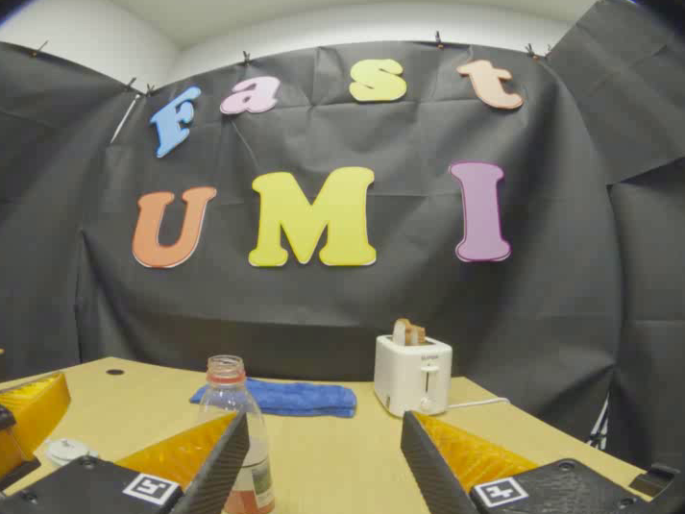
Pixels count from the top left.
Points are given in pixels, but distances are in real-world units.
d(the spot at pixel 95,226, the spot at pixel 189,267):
633 mm
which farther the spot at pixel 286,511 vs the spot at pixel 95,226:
the spot at pixel 95,226
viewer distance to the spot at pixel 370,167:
876 mm
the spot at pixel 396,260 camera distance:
792 mm
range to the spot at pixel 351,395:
626 mm
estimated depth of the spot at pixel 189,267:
895 mm
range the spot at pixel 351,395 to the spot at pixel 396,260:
396 mm
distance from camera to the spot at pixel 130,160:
1103 mm
